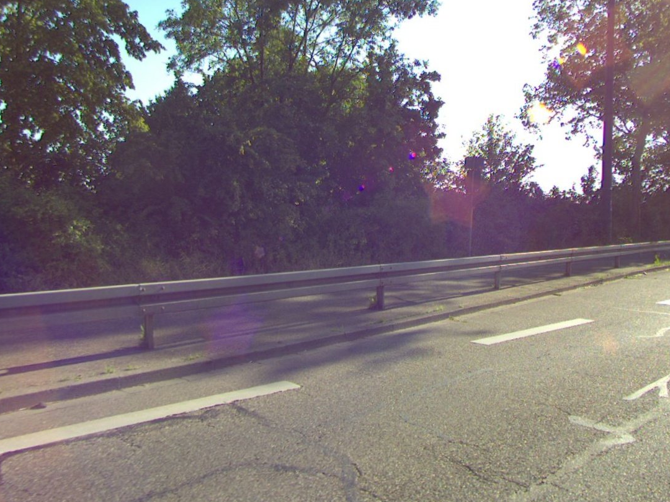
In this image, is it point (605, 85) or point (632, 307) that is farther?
point (605, 85)

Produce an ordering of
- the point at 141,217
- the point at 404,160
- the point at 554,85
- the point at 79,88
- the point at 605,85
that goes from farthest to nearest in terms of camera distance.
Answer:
the point at 554,85
the point at 605,85
the point at 404,160
the point at 79,88
the point at 141,217

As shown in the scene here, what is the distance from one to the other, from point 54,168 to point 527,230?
596 inches

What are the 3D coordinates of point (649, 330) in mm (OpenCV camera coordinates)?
(4137, 998, 8436)

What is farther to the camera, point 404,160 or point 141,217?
point 404,160

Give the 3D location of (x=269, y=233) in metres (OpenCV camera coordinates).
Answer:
(-1.34, -0.35, 12.55)

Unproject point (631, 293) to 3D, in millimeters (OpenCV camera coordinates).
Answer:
(5690, 775, 12260)

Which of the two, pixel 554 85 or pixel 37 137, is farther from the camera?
pixel 554 85

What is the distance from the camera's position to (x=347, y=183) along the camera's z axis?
21.9m

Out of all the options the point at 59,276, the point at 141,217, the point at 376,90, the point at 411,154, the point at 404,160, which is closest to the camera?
the point at 59,276

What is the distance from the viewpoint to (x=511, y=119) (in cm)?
3651

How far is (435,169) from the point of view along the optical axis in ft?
75.6

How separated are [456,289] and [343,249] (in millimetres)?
3489

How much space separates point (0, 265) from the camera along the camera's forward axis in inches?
336

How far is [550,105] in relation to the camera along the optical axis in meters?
35.5

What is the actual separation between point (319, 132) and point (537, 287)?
29.4ft

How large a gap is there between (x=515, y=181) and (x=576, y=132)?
1318cm

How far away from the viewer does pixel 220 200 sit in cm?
1218

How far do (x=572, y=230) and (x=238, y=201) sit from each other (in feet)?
55.5

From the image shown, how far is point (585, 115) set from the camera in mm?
32301

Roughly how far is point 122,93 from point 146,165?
726cm

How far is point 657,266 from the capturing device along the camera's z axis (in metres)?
18.8

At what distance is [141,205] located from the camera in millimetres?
11905
